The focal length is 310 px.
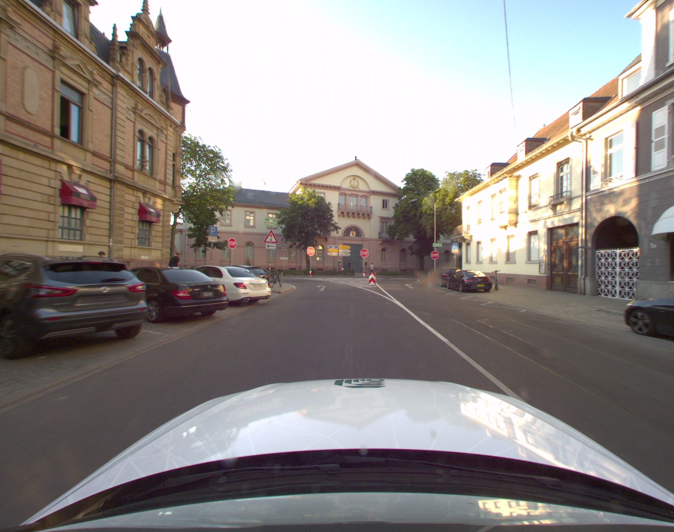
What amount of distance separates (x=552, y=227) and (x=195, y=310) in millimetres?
19040

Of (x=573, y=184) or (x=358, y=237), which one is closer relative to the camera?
(x=573, y=184)

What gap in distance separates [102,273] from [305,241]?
3377 cm

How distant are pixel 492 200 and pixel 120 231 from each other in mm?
25449

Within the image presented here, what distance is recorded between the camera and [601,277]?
1407 centimetres

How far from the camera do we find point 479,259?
27.4 metres

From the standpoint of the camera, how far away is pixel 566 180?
16.1 metres

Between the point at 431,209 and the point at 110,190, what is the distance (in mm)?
31386

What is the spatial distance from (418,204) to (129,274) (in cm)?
3873

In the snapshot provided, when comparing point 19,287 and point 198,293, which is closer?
point 19,287

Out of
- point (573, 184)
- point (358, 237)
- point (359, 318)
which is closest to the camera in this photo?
point (359, 318)

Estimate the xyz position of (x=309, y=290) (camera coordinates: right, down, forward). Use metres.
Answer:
(-1.66, 1.51, 19.60)

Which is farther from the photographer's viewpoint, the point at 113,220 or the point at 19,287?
the point at 113,220

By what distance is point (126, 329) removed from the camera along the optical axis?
6.33 m

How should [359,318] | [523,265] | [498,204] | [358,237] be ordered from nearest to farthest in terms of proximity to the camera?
[359,318] → [523,265] → [498,204] → [358,237]

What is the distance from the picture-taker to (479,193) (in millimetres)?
26984

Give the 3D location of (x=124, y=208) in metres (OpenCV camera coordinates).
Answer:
(-10.56, -2.85, 15.99)

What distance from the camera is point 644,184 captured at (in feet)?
37.5

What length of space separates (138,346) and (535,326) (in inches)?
354

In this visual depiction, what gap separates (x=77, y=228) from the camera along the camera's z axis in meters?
13.7

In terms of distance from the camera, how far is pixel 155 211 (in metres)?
18.1

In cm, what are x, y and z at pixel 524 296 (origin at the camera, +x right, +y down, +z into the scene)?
(926, 150, 1455)

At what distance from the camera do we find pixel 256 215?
43955 millimetres
